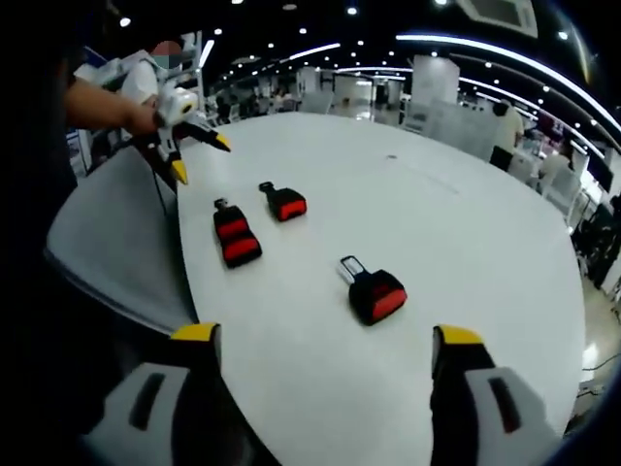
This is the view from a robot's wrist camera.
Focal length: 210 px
- the surface at (320, 117) camera distance (millimetres): 1311
- dist the surface at (320, 117) to the surface at (245, 193) (millimetres): 1198
- measured distance the surface at (281, 95) to the surface at (208, 183) (millimetres): 5242
